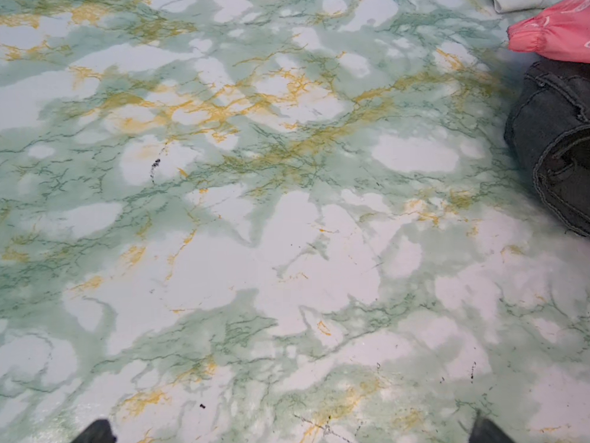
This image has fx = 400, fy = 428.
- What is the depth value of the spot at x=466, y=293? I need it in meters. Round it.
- The camera sees the spot at x=466, y=293 at a depth of 0.33m.
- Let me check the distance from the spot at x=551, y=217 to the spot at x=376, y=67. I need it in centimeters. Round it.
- Measured point to point, the spot at x=551, y=217 and the spot at x=376, y=67 are 21cm apart.
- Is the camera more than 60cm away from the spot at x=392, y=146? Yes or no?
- No
